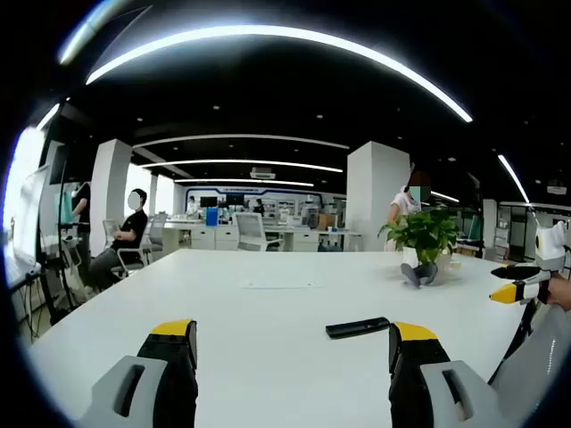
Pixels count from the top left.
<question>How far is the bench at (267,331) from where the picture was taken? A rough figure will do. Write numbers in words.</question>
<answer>three hundred forty-six millimetres</answer>
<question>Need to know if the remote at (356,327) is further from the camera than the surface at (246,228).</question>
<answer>no</answer>
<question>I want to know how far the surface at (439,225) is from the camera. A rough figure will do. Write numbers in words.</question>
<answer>five hundred ninety-six millimetres</answer>
